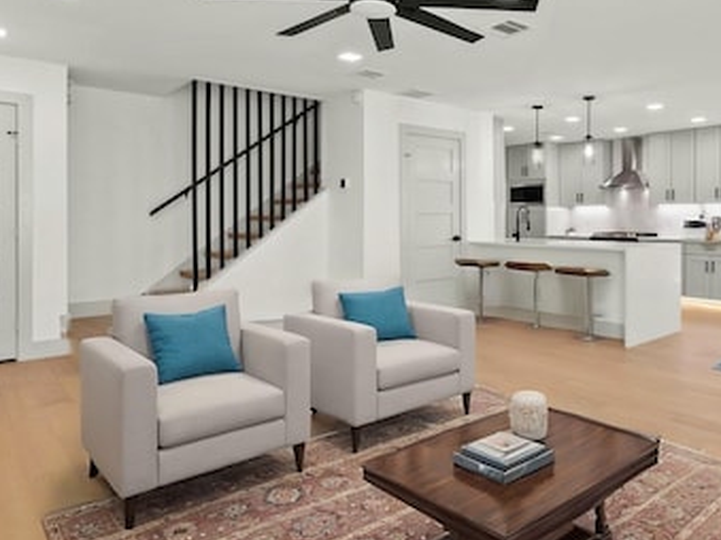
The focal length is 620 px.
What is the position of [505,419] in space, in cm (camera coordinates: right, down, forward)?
(63, 63, 260)

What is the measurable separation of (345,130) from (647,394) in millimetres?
4313

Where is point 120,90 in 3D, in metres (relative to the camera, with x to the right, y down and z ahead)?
(-2.56, -2.00, 7.21)

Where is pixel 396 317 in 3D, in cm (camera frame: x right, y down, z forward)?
(25, 29, 393)

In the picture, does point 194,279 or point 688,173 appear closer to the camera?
point 194,279

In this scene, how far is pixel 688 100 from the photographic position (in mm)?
6328

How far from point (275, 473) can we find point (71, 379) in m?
2.67

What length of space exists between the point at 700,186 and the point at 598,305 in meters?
3.64

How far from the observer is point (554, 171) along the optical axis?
10.4 meters

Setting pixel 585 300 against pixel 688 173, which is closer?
pixel 585 300

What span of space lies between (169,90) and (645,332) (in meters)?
5.72

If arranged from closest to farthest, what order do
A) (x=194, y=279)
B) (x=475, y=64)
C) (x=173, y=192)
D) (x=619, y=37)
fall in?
(x=619, y=37)
(x=475, y=64)
(x=194, y=279)
(x=173, y=192)

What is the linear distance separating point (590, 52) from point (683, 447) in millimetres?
3132

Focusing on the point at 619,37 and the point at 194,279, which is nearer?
the point at 619,37

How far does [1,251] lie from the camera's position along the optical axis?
574cm

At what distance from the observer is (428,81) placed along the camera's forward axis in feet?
19.8

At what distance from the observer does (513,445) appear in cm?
217

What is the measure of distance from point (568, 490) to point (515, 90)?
5.10 metres

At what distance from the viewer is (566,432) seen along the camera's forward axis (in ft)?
7.91

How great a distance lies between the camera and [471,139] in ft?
25.0

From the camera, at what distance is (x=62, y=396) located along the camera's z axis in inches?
188

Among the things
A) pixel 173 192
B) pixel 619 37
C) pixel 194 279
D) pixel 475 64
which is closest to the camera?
pixel 619 37

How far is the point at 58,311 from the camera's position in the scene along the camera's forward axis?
601 centimetres
